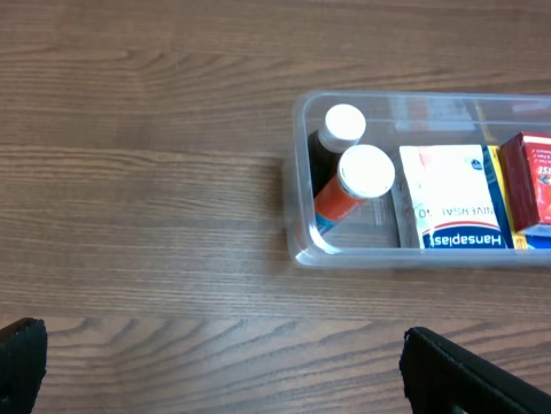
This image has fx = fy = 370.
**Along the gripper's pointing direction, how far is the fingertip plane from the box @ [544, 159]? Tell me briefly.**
Close to 23.6 centimetres.

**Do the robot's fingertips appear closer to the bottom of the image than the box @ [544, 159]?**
Yes.

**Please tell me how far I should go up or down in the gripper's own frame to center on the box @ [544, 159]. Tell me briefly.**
The gripper should go 3.1 centimetres down.

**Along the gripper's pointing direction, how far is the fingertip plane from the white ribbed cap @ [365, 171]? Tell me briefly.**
Close to 14.0 centimetres.

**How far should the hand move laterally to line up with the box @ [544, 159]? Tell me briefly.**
About 27.9 centimetres right.

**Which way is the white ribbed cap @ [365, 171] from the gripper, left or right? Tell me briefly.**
My answer: right.

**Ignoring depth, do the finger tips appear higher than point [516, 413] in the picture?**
Yes.

